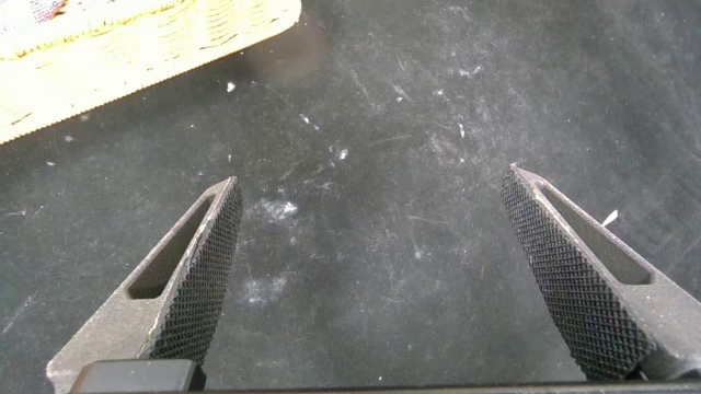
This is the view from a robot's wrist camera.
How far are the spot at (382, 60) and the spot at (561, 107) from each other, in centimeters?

~17 cm

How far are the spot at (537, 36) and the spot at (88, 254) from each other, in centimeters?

~40 cm

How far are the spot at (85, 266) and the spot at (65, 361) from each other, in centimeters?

~16 cm

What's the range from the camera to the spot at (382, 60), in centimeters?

~28 cm

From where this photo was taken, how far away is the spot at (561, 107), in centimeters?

~31 cm

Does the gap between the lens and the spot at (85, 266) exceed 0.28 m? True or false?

false

